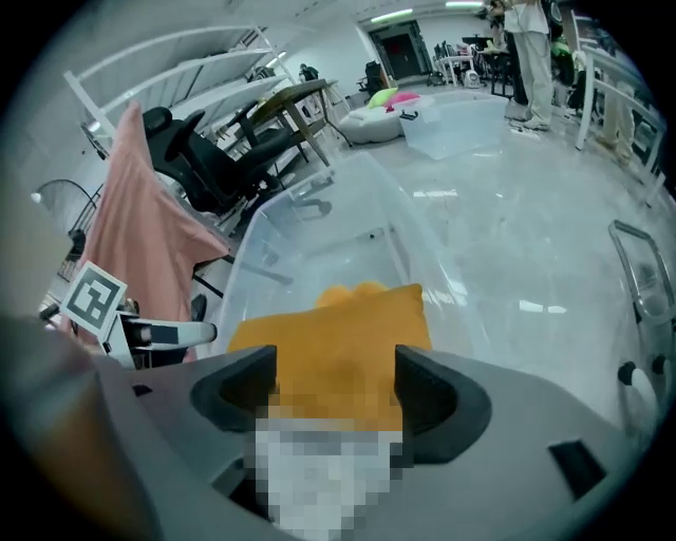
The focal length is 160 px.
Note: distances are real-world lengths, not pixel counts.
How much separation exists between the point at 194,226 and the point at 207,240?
2.31 inches

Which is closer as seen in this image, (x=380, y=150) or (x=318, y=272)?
(x=318, y=272)

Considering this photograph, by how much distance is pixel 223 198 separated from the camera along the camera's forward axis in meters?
0.556

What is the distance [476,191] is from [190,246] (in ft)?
3.365

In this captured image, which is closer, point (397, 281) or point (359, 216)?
point (397, 281)

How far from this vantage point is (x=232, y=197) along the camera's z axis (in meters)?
0.601

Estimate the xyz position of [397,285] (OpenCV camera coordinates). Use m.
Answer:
(0.187, 0.059, 0.466)

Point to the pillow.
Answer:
[338,323]

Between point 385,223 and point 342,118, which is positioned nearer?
point 385,223

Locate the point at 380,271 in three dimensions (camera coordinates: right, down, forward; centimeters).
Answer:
(14.8, 1.5, 51.8)

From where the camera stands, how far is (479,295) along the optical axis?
0.341m

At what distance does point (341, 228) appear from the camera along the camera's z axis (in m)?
0.629

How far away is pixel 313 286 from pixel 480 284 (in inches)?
21.74

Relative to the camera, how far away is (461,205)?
499mm

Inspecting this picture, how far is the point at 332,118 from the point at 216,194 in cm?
127.7

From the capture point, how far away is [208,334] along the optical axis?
0.143 m

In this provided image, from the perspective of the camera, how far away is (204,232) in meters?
0.398

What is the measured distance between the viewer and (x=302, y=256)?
70.8 centimetres
